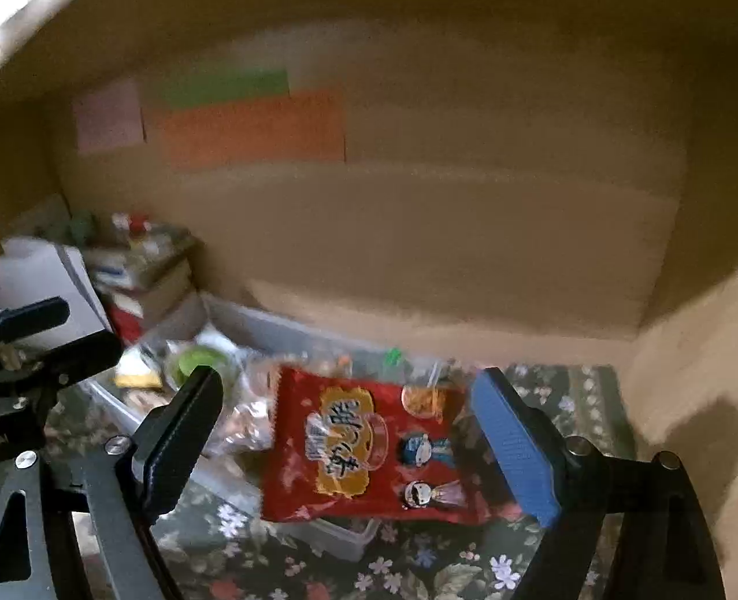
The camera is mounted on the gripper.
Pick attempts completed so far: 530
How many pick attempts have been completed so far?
530 pick attempts

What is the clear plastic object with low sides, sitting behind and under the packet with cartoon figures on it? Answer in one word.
Bin

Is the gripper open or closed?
It is open

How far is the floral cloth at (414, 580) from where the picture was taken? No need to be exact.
187 millimeters

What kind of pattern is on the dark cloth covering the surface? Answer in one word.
Floral

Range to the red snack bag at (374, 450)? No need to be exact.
176 millimeters

